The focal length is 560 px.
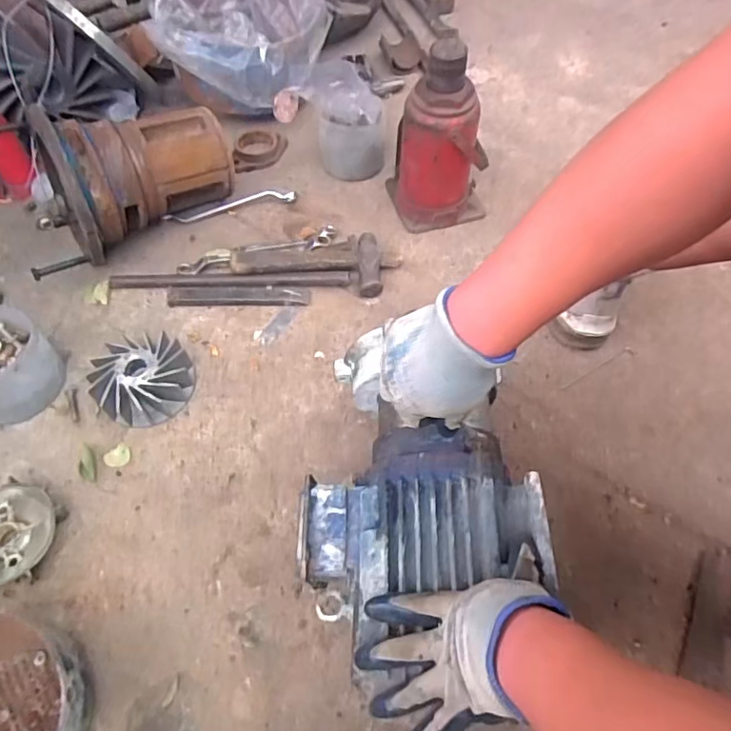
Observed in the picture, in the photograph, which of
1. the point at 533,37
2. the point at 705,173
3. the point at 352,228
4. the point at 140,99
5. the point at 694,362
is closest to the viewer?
the point at 705,173

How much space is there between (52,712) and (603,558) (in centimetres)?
66.1

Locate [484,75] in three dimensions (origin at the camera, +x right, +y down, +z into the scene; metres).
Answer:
(0.267, -0.653, 1.264)

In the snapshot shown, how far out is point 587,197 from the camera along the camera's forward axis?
34.4 centimetres

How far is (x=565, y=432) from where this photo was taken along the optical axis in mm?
780

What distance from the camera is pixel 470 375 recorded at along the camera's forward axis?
44.7 cm

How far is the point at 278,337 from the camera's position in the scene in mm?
880

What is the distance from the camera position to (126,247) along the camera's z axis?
97.9 centimetres

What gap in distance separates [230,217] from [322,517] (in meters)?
0.633

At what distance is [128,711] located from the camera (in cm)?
62.4

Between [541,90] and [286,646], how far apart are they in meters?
1.191

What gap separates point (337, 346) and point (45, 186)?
0.661m

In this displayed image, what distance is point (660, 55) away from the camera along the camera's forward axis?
1.281 metres

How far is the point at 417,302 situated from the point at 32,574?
0.641 metres

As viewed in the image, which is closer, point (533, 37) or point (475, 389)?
point (475, 389)

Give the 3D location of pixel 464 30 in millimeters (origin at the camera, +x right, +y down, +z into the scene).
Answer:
(237, -796, 1335)

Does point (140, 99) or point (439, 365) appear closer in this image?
point (439, 365)

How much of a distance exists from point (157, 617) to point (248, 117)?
94.2 centimetres

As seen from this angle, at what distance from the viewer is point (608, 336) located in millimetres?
852

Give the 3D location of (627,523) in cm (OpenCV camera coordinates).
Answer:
(33.2, 20.0, 71.1)

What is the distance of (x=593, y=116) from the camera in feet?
3.811

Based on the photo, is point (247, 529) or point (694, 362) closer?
point (247, 529)

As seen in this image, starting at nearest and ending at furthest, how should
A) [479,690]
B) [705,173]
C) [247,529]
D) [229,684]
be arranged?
[705,173] → [479,690] → [229,684] → [247,529]
